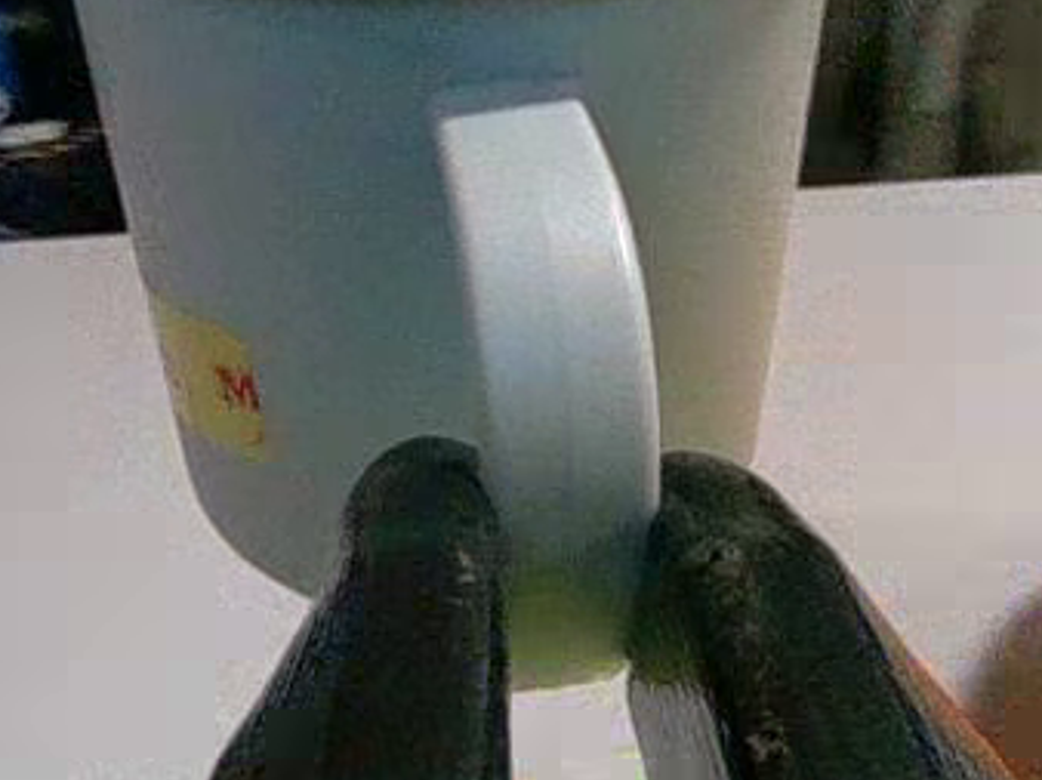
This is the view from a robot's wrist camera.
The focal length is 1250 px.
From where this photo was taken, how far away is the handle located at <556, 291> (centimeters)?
8.7
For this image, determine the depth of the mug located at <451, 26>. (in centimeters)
9.9
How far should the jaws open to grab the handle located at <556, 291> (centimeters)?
1.2
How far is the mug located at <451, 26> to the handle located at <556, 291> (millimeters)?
26
